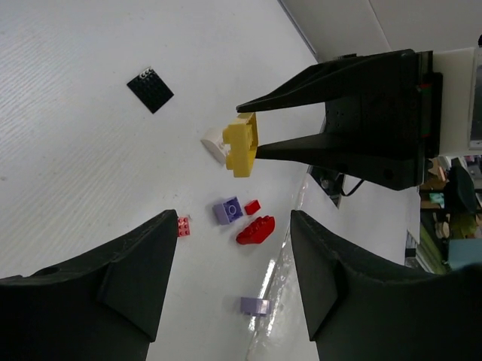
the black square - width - 4.8 cm.
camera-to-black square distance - 38.5 cm.
